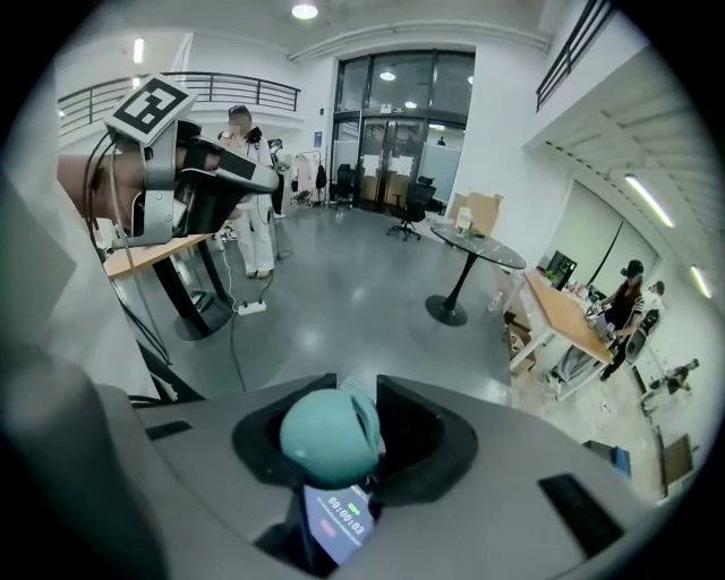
**Of the two, the point at (x=399, y=153) and the point at (x=352, y=265), which is closest to the camera? Answer in a sentence.**
Of the point at (x=352, y=265) and the point at (x=399, y=153), the one nearer the lens is the point at (x=352, y=265).

**Of the two, the point at (x=519, y=309) and the point at (x=433, y=359), which is closest to the camera? Answer in a sentence.**
Of the point at (x=433, y=359) and the point at (x=519, y=309), the one nearer the lens is the point at (x=433, y=359).

**Of the two, the point at (x=483, y=196) and the point at (x=253, y=358), which is closest to the camera? Answer in a sentence.**
Of the point at (x=253, y=358) and the point at (x=483, y=196), the one nearer the lens is the point at (x=253, y=358).

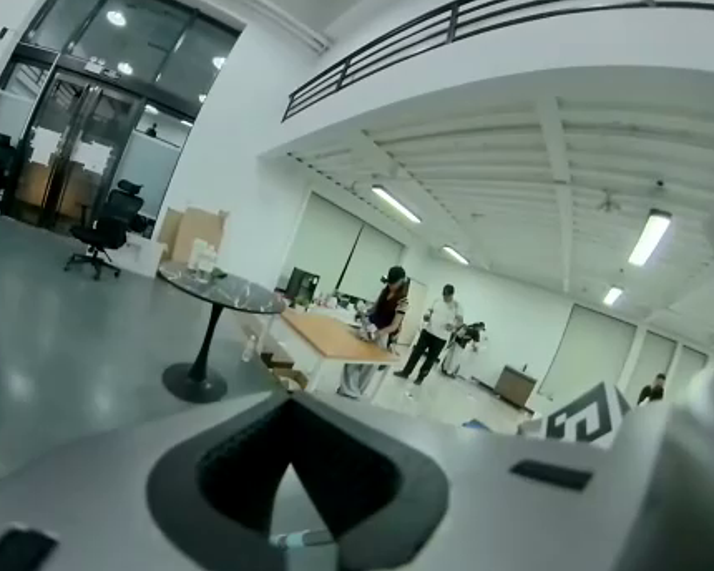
**Of the two, the point at (x=314, y=165) and the point at (x=467, y=196), which is closest to the camera? Answer in a sentence.**
Of the point at (x=467, y=196) and the point at (x=314, y=165), the one nearer the lens is the point at (x=467, y=196).

**Of the two, the point at (x=97, y=228) and the point at (x=527, y=281), which is closest to the camera? Answer in a sentence.**
Of the point at (x=527, y=281) and the point at (x=97, y=228), the one nearer the lens is the point at (x=97, y=228).

